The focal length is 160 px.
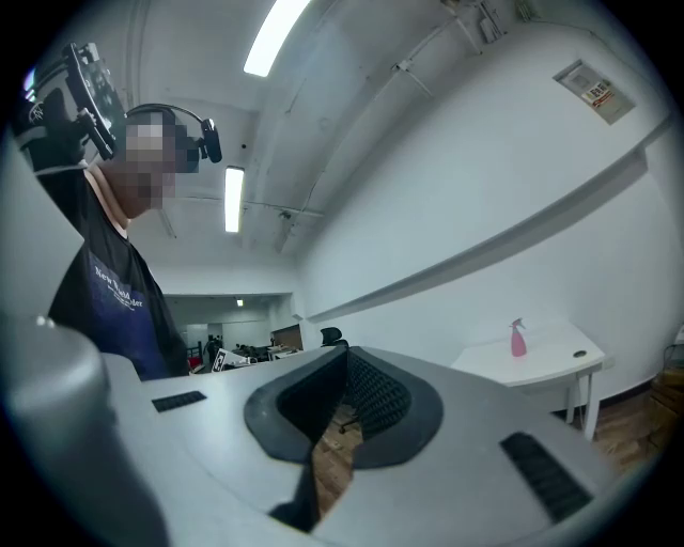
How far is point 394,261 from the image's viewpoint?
5.062 feet

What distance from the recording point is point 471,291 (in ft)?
3.582

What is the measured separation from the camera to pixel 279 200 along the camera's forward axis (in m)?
2.557

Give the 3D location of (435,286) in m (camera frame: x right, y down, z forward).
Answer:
(0.807, 0.146, 1.358)

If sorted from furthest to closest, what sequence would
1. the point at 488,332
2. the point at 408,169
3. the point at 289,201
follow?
the point at 289,201
the point at 408,169
the point at 488,332

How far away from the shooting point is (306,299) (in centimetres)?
337.4

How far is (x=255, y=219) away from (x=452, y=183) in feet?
9.648

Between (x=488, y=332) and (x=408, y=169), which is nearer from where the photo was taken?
(x=488, y=332)

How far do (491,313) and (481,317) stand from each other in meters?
0.082

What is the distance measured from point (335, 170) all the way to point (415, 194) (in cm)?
126.5

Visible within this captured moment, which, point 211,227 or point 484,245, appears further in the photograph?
point 211,227

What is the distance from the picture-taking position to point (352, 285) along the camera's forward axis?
209.3 centimetres

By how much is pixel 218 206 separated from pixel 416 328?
3.548 m

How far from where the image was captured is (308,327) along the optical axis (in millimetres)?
3483

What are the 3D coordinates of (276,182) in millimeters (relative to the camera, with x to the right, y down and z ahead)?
(-1093, -1377, 2203)

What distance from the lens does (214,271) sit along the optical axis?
2766mm

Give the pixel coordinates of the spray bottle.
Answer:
[518,338]

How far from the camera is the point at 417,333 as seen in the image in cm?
147.5
